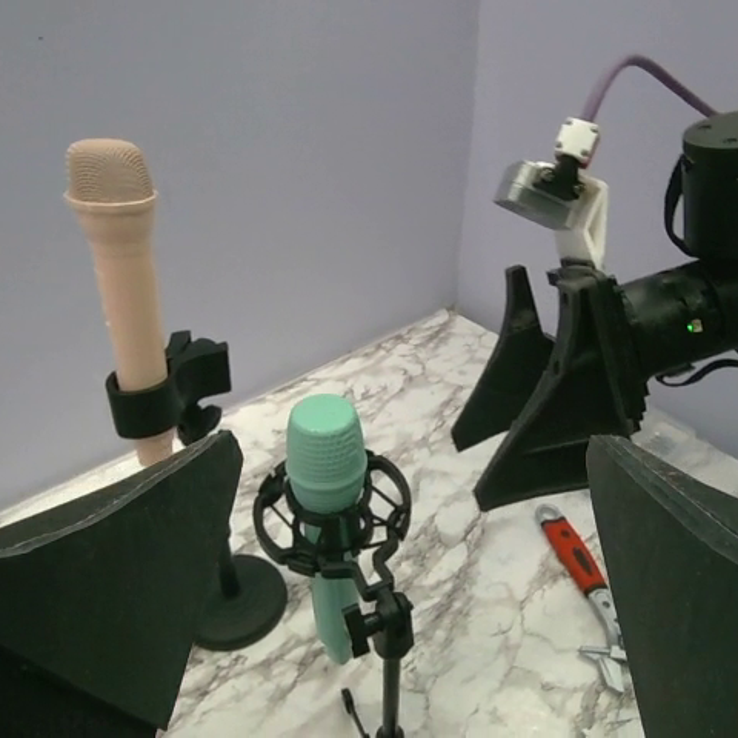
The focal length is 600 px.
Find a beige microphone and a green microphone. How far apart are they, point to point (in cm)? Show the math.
Beige microphone: pixel (111, 192), depth ≈ 34.8 cm
Green microphone: pixel (323, 445), depth ≈ 31.9 cm
Offset in the image plane ≈ 19.4 cm
Depth offset = 34.8 - 31.9 = 2.9 cm
Straight-line distance = sqrt(offset in the image plane^2 + depth offset^2) = sqrt(19.4^2 + 2.9^2) = 19.6 cm
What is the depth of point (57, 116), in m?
0.586
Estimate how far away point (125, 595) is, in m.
0.096
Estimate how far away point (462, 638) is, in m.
0.622
